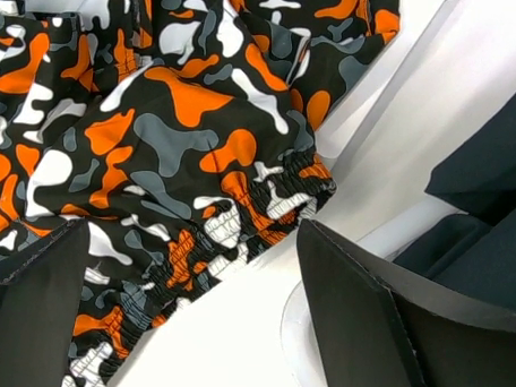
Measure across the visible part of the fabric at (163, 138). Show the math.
Actual size ≈ 21.5 cm
Edges: (51, 14), (264, 249)
Size in the image = √((264 - 51)² + (249 - 14)²) = 317 px
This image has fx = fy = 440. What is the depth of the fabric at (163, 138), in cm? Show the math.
Distance = focal length × actual size / size in the image = 440 × 21.5 / 317 = 29.8 cm
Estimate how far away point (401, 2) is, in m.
0.312
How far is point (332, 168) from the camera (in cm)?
32.8
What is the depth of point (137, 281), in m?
0.303
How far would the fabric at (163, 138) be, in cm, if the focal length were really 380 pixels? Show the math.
Distance = focal length × actual size / size in the image = 380 × 21.5 / 317 = 25.8 cm
